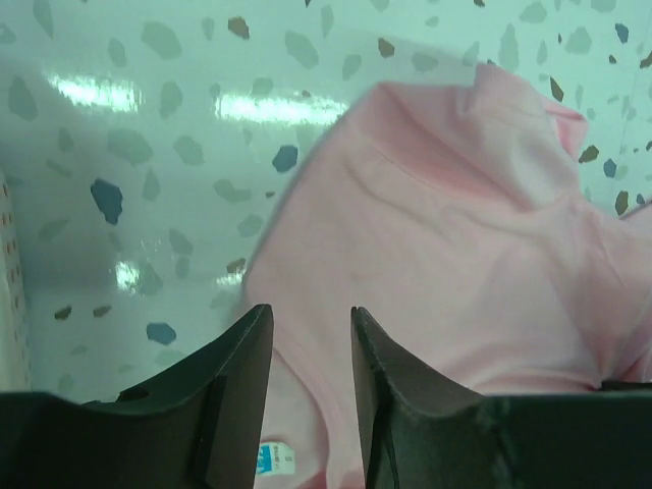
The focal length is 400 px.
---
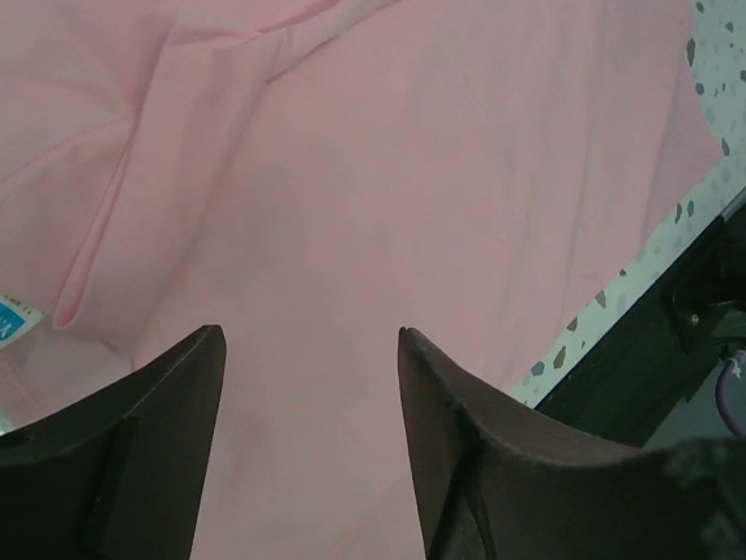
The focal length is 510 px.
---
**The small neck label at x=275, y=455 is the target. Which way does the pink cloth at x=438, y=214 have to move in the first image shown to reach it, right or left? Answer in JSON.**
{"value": "left"}

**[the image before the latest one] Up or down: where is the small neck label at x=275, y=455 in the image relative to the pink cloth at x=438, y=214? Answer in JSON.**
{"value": "down"}

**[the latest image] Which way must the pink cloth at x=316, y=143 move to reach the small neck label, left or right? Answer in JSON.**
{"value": "left"}

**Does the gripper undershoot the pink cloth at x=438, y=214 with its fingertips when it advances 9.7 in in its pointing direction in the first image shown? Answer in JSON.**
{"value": false}

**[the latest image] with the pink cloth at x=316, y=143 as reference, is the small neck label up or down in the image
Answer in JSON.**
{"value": "down"}

